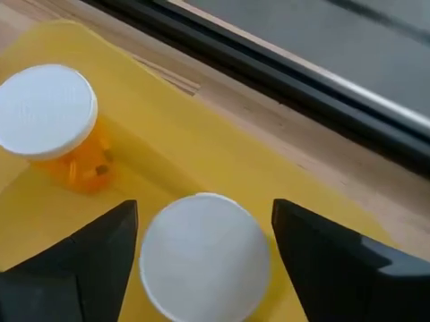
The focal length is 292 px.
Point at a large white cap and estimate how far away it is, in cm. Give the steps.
Location: (204, 255)
Endpoints: (139, 257), (270, 257)
Size in pixels = 270 - 139 = 131 px
Actual size: about 4.1 cm
Depth = focal length * actual size / size in pixels = 292 * 4.1 / 131 = 9.1 cm
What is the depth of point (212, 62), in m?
0.20
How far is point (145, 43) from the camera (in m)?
0.21
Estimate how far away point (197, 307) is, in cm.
8.7
